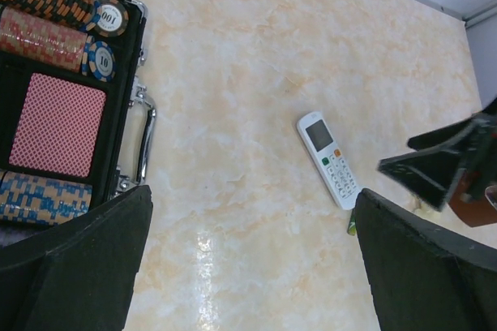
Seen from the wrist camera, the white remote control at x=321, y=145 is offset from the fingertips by 9.9cm right.
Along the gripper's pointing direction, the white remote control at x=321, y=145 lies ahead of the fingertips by 23.8cm.
